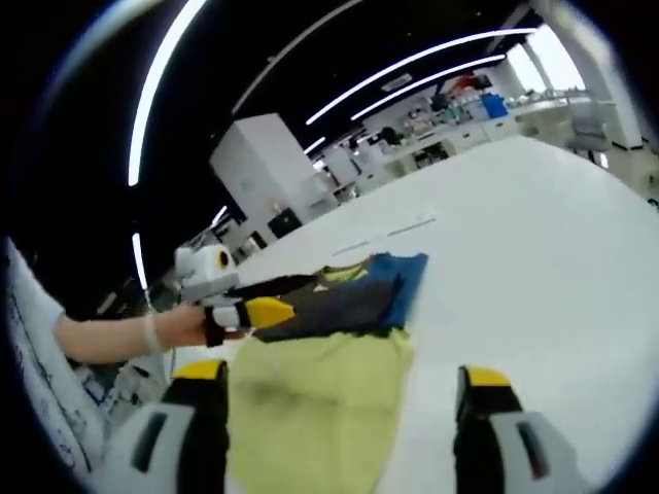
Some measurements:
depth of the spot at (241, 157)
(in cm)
257.7 cm
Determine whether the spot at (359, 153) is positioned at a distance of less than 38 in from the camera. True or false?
false
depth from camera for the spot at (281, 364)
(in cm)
29.0 cm
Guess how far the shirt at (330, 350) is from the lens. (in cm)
26.1 cm
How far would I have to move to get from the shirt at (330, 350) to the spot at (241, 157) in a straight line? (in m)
3.139 m
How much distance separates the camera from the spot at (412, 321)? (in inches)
9.4 in
